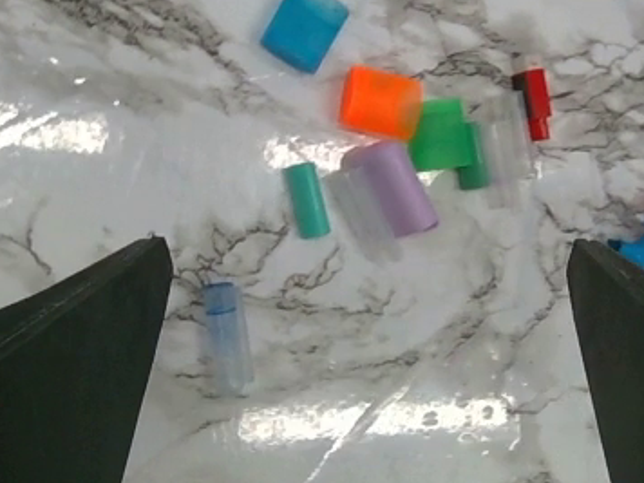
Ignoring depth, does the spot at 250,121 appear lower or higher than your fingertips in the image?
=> higher
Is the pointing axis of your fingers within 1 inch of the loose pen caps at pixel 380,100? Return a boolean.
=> false
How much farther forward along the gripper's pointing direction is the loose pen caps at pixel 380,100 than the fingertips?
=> about 0.131 meters
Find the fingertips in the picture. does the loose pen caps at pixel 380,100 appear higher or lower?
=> higher
